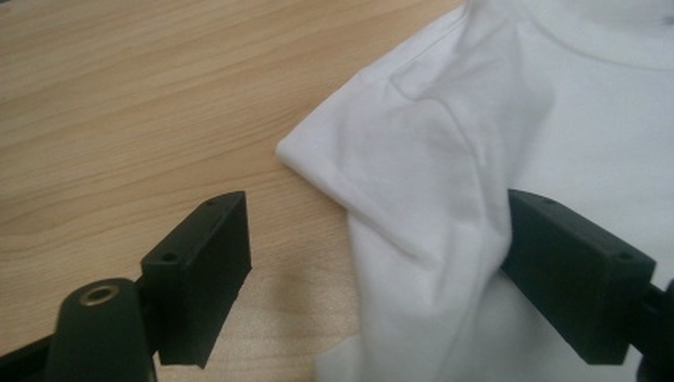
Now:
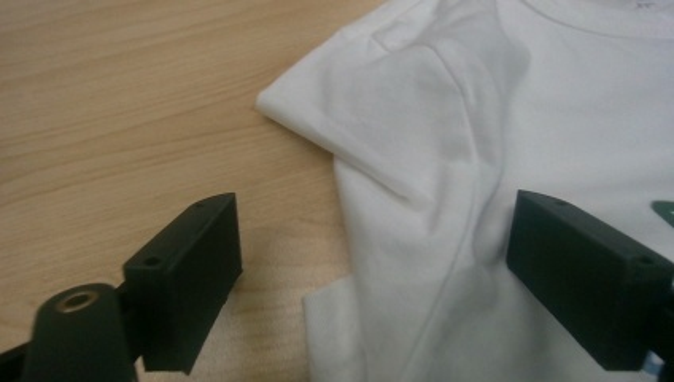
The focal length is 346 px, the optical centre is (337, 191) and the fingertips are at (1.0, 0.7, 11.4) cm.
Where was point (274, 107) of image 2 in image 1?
[291, 157]
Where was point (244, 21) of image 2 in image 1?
[268, 62]
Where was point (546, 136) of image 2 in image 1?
[565, 186]
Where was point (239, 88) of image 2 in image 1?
[263, 131]
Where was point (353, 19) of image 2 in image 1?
[371, 61]
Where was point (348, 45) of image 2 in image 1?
[366, 89]
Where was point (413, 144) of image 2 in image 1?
[423, 203]
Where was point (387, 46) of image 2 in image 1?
[403, 92]
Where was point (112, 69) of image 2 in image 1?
[150, 114]
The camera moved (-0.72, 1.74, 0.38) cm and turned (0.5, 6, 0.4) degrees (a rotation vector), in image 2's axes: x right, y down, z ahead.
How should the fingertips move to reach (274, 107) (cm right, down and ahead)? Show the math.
In image 1: (291, 157)
Lens distortion: small
With the camera's turn undone = (291, 157) rotated by (-0.5, -6, -0.4) degrees = (253, 160)
Disparity in y = 160 - 107 = 53 px
Pixels from centre = 160 - 191 = -31 px
Depth = (focal length · move down - pixels from centre · move ahead) / disparity = (346 · 1.74 - (-31) · 0.38) / 53 = (602.04 - (-11.78)) / 53 = 613.82 / 53 = 11.6 cm
Right of the camera = (x - centre x) · depth / focal length = (274 - 337) · 11.6 / 346 = -2.1 cm
Down from the camera = (y - centre y) · depth / focal length = (107 - 191) · 11.6 / 346 = -2.8 cm
Offset = (right, down, depth) - fingertips = (-2.1, -2.8, 11.6) - (1.0, 0.7, 11.4) = (-3.1, -3.5, 0.2) cm
Would the fingertips close on that exact spot? no
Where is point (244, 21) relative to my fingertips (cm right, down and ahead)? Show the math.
In image 1: (268, 62)
Lens distortion: small
With the camera's turn undone = (268, 62) rotated by (-0.5, -6, -0.4) degrees = (229, 63)
Disparity in y = 63 - 21 = 42 px
Pixels from centre = 63 - 191 = -128 px
Depth = (focal length · move down - pixels from centre · move ahead) / disparity = (346 · 1.74 - (-128) · 0.38) / 42 = (602.04 - (-48.64)) / 42 = 650.68 / 42 = 15.5 cm
Right of the camera = (x - centre x) · depth / focal length = (244 - 337) · 15.5 / 346 = -4.2 cm
Down from the camera = (y - centre y) · depth / focal length = (21 - 191) · 15.5 / 346 = -7.6 cm
Offset = (right, down, depth) - fingertips = (-4.2, -7.6, 15.5) - (1.0, 0.7, 11.4) = (-5.2, -8.3, 4.1) cm
Would the fingertips close on that exact spot? no
